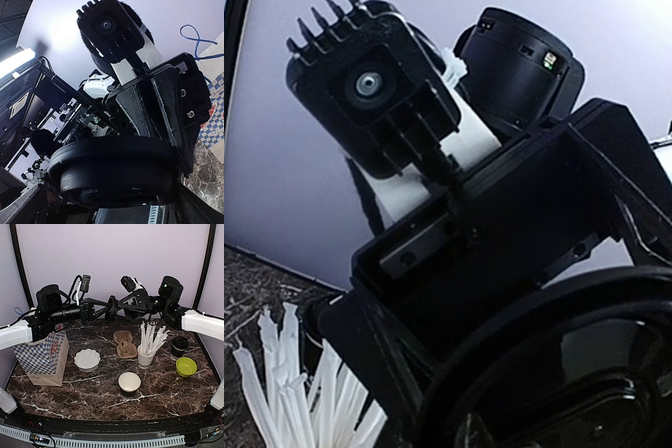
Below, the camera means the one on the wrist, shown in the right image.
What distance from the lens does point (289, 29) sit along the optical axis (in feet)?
2.233

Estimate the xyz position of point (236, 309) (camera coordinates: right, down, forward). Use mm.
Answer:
(-322, 136, 628)

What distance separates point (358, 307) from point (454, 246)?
0.041 m

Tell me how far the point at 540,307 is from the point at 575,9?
0.648 m

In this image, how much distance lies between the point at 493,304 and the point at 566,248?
0.036 m

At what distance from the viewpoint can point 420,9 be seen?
2.104 ft

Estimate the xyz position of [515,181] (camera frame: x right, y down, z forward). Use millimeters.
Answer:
(23, -14, 153)

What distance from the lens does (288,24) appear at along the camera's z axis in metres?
0.677

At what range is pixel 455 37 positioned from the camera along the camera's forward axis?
649mm

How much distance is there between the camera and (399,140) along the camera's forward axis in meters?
0.132

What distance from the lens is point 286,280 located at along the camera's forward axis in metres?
0.739

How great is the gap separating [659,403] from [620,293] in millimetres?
47

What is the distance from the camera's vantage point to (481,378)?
8.2cm

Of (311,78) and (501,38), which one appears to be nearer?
(311,78)

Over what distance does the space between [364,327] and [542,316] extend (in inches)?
2.99

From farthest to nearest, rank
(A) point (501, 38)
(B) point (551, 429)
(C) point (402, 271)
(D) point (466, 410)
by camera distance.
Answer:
(A) point (501, 38), (C) point (402, 271), (B) point (551, 429), (D) point (466, 410)

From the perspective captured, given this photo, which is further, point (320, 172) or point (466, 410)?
point (320, 172)

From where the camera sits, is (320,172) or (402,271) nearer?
(402,271)

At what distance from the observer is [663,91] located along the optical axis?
628 mm

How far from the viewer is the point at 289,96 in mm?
724

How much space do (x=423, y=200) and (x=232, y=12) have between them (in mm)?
713

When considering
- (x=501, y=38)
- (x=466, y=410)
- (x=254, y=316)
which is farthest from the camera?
(x=254, y=316)

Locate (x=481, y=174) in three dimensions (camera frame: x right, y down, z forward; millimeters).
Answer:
(12, -17, 156)
